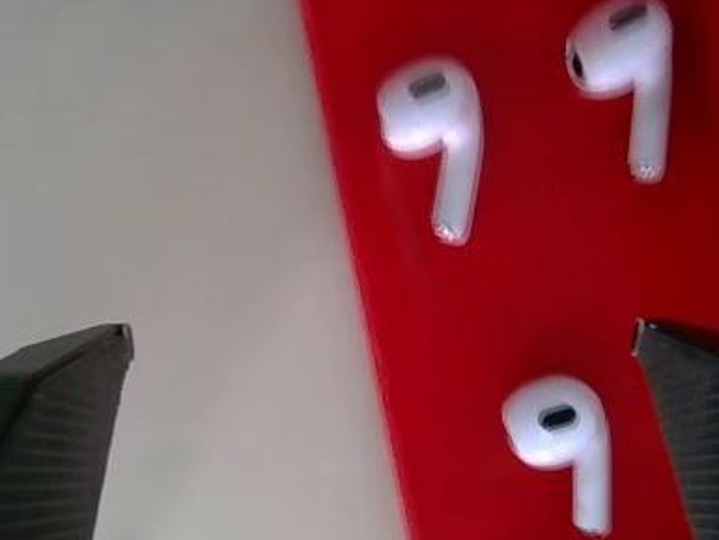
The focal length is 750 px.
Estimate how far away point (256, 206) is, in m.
0.19
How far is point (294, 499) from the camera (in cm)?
19.0
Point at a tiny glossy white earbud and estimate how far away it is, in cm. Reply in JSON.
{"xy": [619, 47], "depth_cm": 17.4}
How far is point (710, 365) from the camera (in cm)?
8.5
